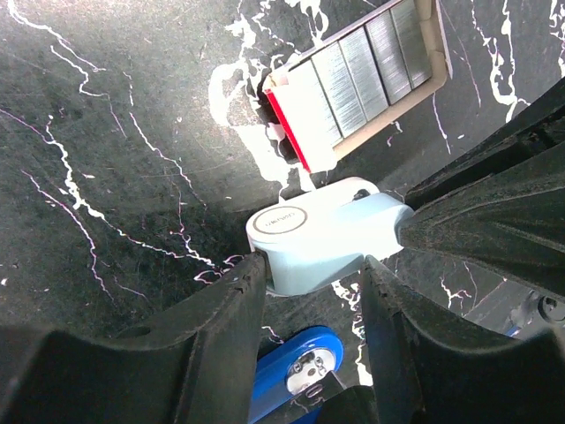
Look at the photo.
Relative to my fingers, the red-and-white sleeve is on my right.
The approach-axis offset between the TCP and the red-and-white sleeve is 2.2 inches.
